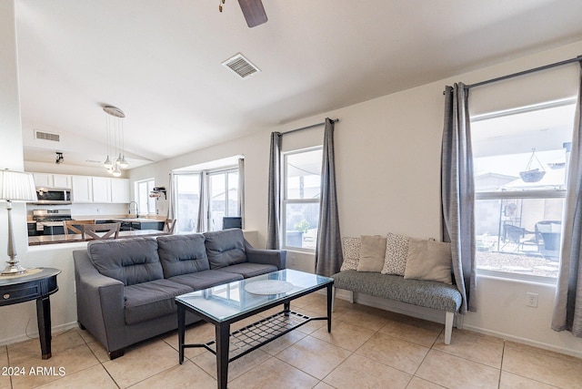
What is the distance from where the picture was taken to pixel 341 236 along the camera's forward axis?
360 centimetres

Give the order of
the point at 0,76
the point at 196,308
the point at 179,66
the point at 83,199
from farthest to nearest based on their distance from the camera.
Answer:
the point at 83,199, the point at 179,66, the point at 0,76, the point at 196,308

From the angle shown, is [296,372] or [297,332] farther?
[297,332]

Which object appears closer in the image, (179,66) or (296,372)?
(296,372)

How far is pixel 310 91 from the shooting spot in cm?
333

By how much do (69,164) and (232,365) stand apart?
8037 mm

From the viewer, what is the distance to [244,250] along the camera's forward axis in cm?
393

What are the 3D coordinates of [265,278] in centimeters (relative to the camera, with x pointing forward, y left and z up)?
(272, 27, -88)

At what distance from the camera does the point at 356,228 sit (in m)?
3.49

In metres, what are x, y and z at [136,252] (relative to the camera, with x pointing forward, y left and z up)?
(2.81, 1.68, -0.63)

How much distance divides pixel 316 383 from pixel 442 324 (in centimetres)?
169

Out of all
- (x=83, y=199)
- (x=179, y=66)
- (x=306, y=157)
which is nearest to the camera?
(x=179, y=66)

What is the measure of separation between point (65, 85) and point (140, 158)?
3289 millimetres

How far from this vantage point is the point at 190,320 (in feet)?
8.75

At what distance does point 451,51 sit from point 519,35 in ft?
1.61

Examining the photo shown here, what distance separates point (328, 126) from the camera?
3637 millimetres

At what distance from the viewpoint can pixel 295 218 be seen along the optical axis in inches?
171

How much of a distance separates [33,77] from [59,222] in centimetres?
369

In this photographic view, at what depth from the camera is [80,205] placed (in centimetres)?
750

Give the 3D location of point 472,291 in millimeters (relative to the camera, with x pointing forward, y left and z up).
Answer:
(2533, -1776, -943)

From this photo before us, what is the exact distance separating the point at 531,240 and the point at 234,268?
3.24m

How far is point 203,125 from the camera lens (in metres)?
4.68

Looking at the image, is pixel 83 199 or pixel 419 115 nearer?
pixel 419 115
